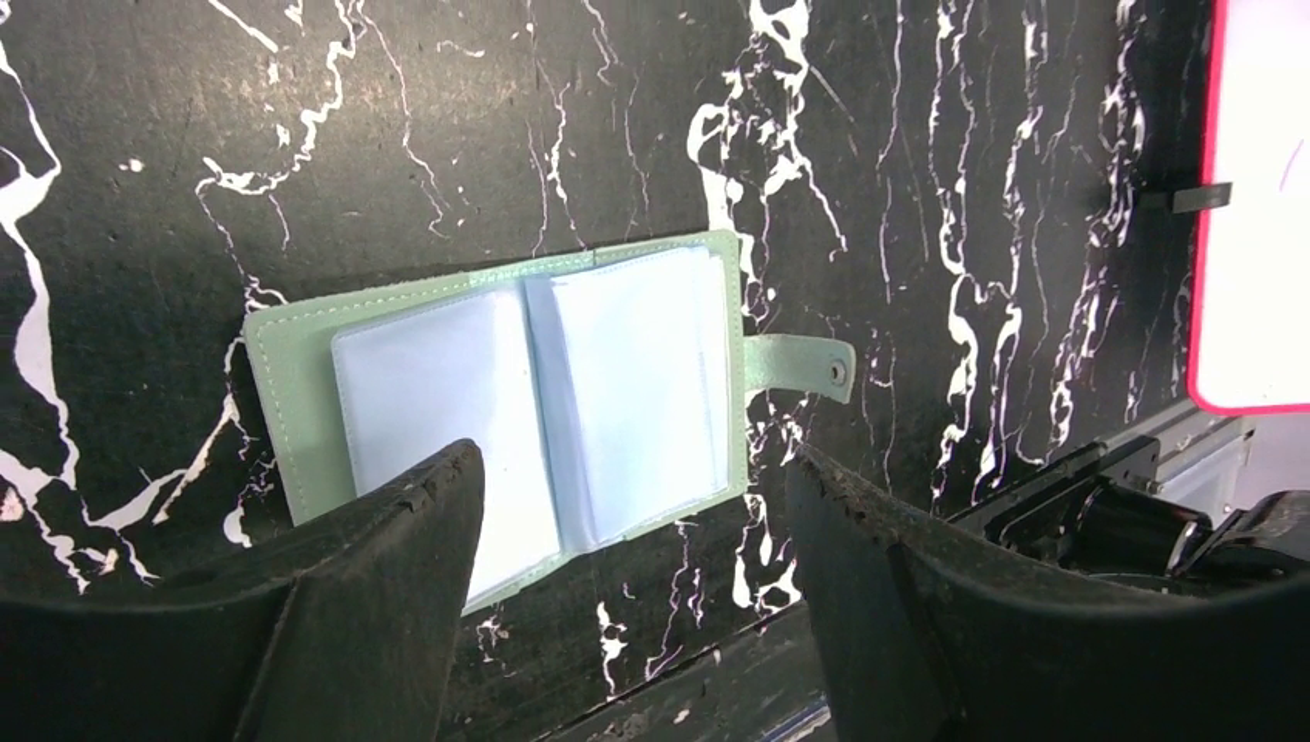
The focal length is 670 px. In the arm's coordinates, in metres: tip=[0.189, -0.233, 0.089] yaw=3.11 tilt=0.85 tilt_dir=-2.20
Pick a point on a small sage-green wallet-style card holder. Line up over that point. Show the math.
Small sage-green wallet-style card holder: at (575, 359)
Where the gripper would land: (514, 396)
Offset right in the picture ≈ 0.018 m
Offset up in the picture ≈ 0.011 m
Picture right, in the arm's axes = (cos(yaw), sin(yaw)) = (cos(3.11), sin(3.11)) = (-1.000, 0.032)
Picture up, in the arm's axes = (-sin(yaw), cos(yaw)) = (-0.032, -1.000)
Move = offset right * picture right + offset up * picture up = 0.018 * (-1.000, 0.032) + 0.011 * (-0.032, -1.000) = (-0.018, -0.010) m
Goal = tip + move = (0.189, -0.233) + (-0.018, -0.010) = (0.171, -0.243) m
Distance to move = sqrt((-0.018)^2 + (-0.010)^2) = 0.021 m
Lined up already (within 0.02 m)? 0.021 >= 0.02, so no
